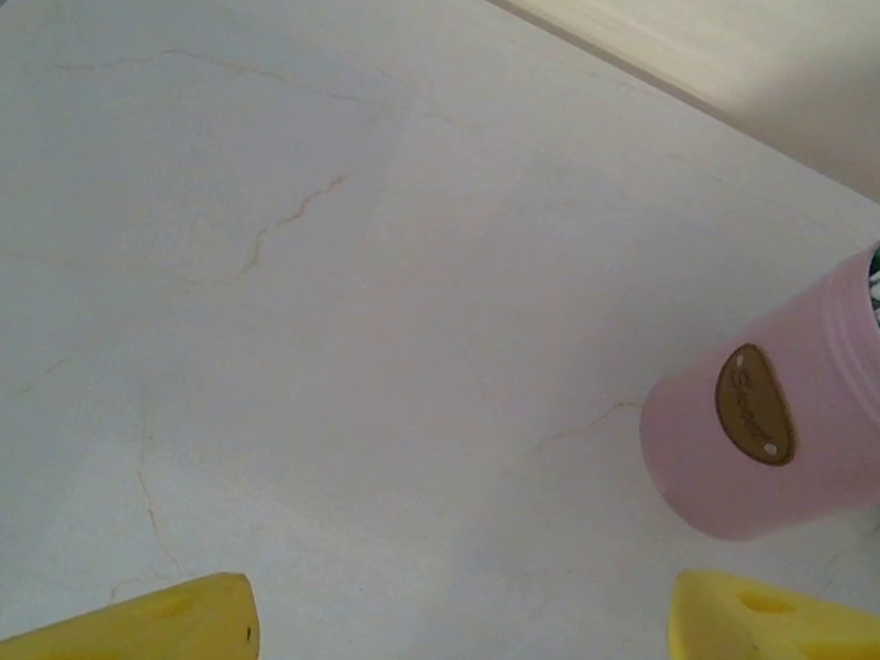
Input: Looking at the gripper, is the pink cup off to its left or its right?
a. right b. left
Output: a.
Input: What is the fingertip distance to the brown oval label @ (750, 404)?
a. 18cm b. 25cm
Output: b.
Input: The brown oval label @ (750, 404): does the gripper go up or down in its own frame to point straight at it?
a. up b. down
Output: b.
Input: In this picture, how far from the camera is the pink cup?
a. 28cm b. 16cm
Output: a.
